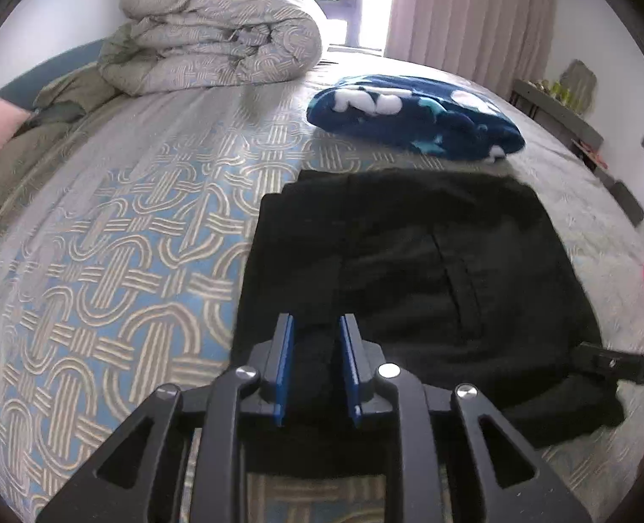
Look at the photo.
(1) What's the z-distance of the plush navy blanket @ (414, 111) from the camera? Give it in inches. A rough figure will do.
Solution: approx. 9 inches
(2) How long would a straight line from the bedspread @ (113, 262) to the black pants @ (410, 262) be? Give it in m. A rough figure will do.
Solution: approx. 0.23 meters
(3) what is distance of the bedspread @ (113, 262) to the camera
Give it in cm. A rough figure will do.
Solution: approx. 17 centimeters
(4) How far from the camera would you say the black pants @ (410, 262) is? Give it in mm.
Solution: approx. 145 millimeters
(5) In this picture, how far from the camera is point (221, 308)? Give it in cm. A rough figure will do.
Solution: approx. 15 centimeters
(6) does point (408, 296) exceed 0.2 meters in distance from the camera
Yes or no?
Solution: no
